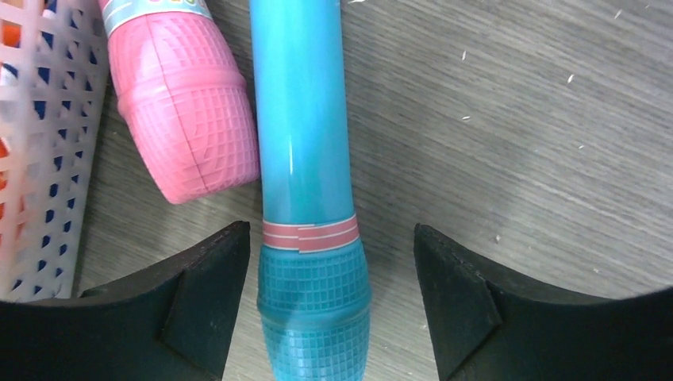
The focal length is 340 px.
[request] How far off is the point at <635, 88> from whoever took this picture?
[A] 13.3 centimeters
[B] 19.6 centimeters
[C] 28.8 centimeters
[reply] [A] 13.3 centimeters
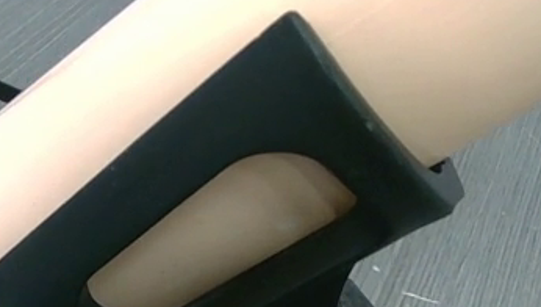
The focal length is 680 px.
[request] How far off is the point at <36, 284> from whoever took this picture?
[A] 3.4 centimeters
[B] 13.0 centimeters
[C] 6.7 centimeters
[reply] [C] 6.7 centimeters
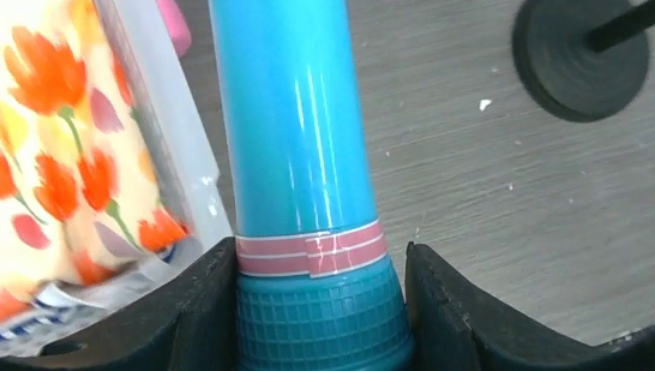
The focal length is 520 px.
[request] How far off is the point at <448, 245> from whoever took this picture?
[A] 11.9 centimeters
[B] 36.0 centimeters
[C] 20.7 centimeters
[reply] [B] 36.0 centimeters
